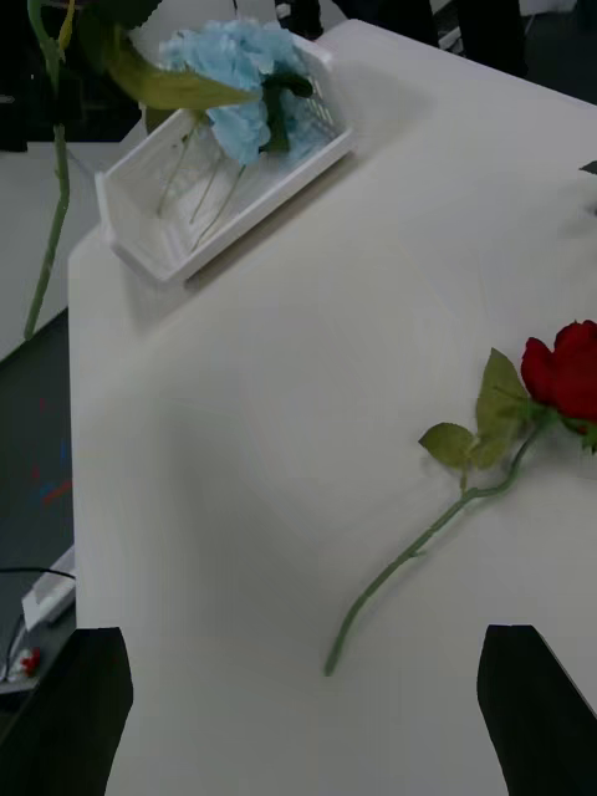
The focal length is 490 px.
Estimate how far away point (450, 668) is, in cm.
31.1
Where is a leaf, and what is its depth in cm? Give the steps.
Position in the image: (447, 443)
Opposite edges: (426, 432), (469, 453)
Span in the image = √((469 − 426)² + (453 − 432)²) = 48 px
Real span ≈ 3.6 cm
Distance = focal length × real span ÷ span in the image = 490 × 3.6 ÷ 48 = 36.8 cm
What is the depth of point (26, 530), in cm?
184.7
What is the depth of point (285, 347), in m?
0.539
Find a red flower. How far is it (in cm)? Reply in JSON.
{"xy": [569, 377], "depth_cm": 30.7}
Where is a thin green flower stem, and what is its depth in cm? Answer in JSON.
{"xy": [547, 418], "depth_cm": 33.7}
